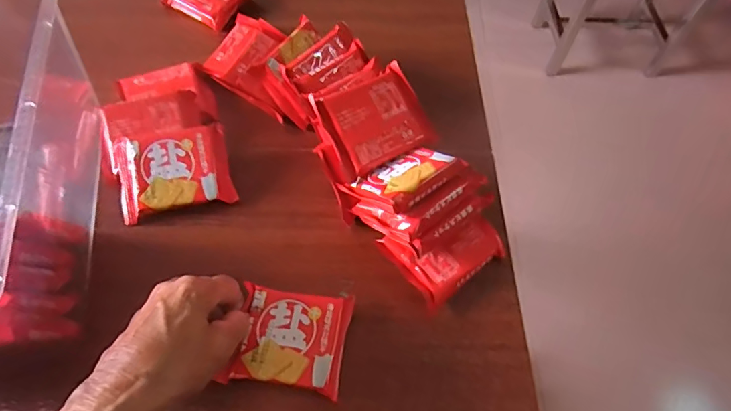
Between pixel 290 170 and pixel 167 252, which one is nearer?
pixel 167 252

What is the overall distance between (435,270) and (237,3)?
402 millimetres

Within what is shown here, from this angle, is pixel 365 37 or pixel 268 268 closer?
pixel 268 268

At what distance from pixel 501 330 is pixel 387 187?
0.152 metres

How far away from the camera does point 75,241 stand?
404mm

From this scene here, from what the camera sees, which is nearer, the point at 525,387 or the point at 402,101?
the point at 525,387

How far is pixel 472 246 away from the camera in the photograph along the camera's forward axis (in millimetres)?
411

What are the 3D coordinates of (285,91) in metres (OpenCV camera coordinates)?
(-0.080, -0.114, 0.472)

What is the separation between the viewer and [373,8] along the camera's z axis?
59.7 cm

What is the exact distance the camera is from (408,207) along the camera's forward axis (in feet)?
1.205

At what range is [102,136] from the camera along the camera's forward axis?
0.445 meters

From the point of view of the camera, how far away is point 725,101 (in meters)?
1.476

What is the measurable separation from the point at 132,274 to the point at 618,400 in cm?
196.6

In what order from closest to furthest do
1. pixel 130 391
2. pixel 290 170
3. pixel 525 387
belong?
pixel 130 391 < pixel 525 387 < pixel 290 170

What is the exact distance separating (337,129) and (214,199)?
0.432 ft

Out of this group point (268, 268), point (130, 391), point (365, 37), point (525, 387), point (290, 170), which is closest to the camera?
point (130, 391)

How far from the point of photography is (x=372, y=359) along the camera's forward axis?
37.9cm

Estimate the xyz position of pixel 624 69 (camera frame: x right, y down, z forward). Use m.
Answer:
(0.768, -0.404, 1.406)

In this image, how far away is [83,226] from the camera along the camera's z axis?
41.5 cm

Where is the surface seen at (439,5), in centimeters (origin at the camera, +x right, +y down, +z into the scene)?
(9.2, -24.9, 58.8)

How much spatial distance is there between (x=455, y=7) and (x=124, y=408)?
541 millimetres

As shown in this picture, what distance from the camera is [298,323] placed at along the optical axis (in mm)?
370

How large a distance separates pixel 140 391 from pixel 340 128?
23.8cm
